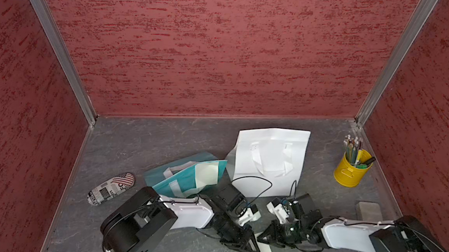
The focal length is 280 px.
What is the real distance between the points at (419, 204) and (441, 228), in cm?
10.4
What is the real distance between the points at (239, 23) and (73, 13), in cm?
53.6
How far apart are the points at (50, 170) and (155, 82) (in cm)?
49.4
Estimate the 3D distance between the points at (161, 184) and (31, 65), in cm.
55.2
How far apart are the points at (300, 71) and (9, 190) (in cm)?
102.6
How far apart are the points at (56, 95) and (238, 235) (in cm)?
78.9
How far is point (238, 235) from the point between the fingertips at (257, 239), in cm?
12.5
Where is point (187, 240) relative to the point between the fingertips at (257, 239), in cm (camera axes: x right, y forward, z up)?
-22.1, 0.3, -0.5
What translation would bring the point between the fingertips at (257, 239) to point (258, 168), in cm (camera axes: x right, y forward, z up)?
0.8, 1.6, 22.4
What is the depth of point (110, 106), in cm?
123.0
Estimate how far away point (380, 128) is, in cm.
113.8
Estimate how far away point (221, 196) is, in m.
0.777
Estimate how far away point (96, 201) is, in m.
0.951
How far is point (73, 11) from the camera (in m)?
0.906
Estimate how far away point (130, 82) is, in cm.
112.3
